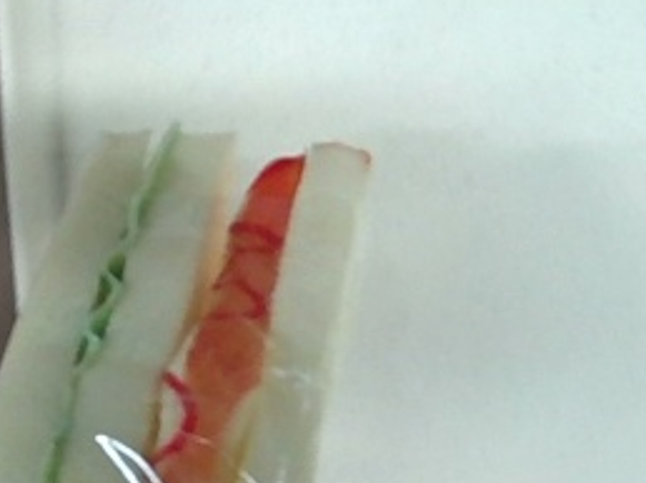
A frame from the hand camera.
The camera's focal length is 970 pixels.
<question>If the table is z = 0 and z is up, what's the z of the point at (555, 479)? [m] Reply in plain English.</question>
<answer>Measured up from the table, the point at (555, 479) is at 0.000 m.</answer>
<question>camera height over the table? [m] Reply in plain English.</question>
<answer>The lens's height over the table is 0.242 m.</answer>
